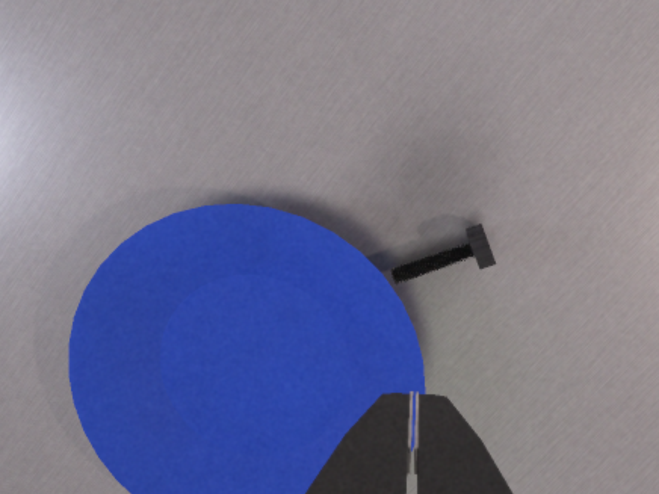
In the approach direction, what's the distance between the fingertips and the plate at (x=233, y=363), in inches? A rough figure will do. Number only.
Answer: 5
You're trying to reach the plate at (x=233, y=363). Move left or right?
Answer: left
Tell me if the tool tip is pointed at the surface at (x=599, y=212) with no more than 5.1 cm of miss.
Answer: No.
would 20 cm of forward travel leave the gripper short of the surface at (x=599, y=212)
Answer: No.
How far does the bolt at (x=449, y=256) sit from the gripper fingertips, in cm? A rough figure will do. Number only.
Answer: 12
